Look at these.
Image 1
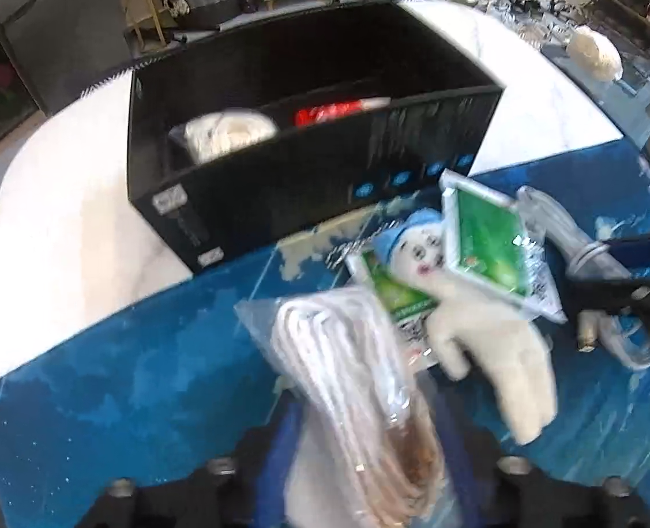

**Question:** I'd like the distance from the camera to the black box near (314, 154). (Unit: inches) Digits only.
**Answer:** 5.5

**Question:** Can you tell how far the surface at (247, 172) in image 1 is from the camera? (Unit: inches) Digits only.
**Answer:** 5.3

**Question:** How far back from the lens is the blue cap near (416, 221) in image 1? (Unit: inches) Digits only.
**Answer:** 6.1

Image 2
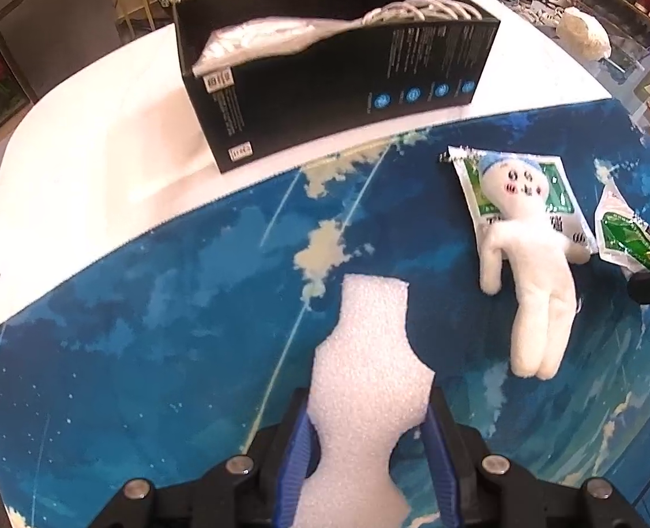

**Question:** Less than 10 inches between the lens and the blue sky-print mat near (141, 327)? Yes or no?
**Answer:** Yes

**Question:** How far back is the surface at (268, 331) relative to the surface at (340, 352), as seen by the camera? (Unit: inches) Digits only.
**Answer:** 1.4

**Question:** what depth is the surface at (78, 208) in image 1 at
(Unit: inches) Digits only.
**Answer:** 8.3

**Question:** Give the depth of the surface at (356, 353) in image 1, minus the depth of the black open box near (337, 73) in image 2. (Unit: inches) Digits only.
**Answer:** -1.3

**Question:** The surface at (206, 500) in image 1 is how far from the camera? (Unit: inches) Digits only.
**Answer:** 2.4

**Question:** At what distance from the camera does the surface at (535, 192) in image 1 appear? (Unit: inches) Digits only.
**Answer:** 6.8

